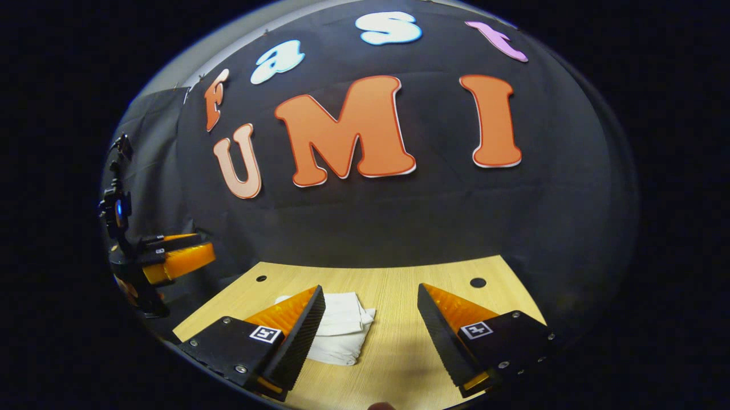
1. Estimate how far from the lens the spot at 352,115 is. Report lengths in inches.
Estimated at 16.4 in.
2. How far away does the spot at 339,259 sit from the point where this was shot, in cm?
66.3 cm or so.
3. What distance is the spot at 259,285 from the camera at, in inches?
Approximately 24.5 in.
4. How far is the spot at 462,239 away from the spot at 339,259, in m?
Roughly 0.451 m.
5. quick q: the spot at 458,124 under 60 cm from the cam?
Yes.
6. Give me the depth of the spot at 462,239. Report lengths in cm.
About 53.0 cm.
